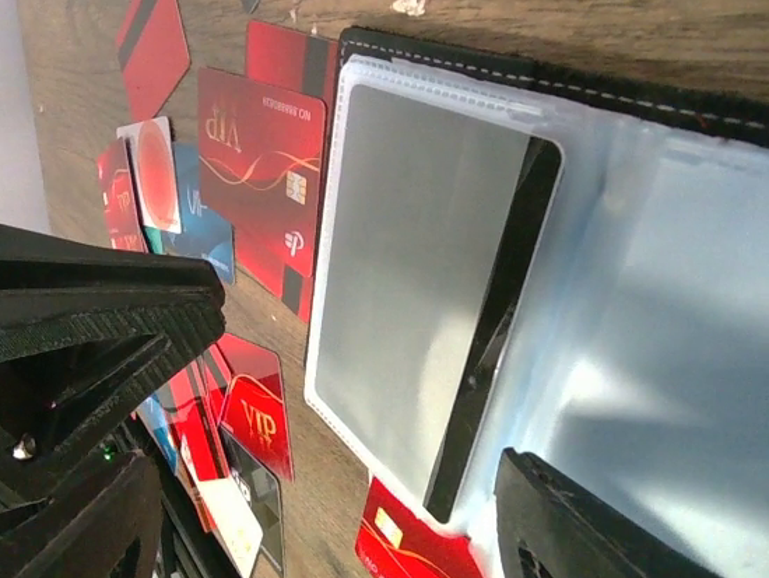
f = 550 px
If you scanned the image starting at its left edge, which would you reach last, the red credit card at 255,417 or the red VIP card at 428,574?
the red VIP card

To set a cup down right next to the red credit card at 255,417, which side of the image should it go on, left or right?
left

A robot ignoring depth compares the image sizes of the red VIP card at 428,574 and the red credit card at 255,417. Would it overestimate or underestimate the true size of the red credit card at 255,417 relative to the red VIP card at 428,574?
underestimate

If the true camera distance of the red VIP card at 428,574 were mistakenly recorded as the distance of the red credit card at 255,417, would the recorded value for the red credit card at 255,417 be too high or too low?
too low

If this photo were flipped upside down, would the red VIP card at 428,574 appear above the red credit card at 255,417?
yes

